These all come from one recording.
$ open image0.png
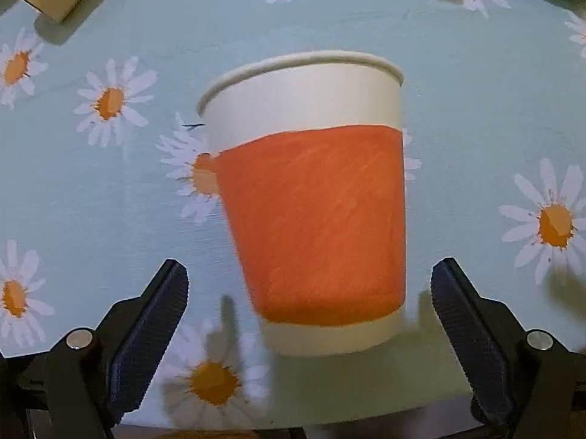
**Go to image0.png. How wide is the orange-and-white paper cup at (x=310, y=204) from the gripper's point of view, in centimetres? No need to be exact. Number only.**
6

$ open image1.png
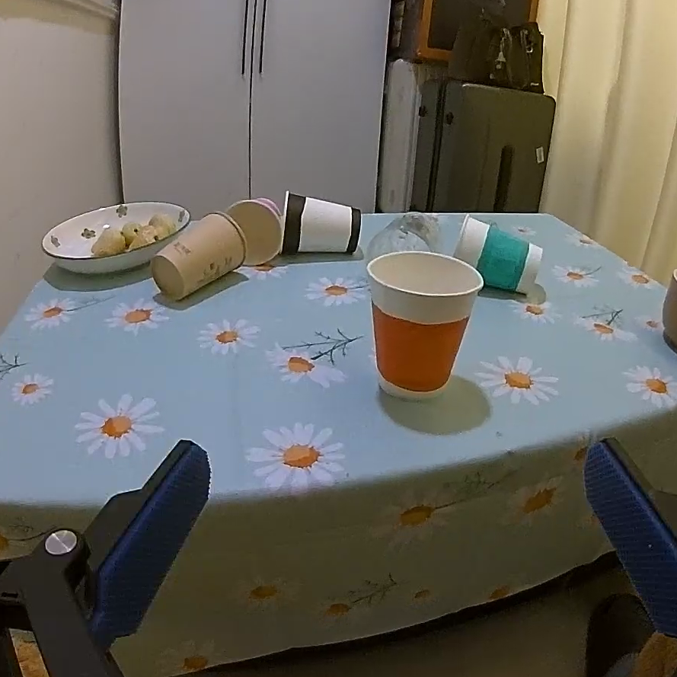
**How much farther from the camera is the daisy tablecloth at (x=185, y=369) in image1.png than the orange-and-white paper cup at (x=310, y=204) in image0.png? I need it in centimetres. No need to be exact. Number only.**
24

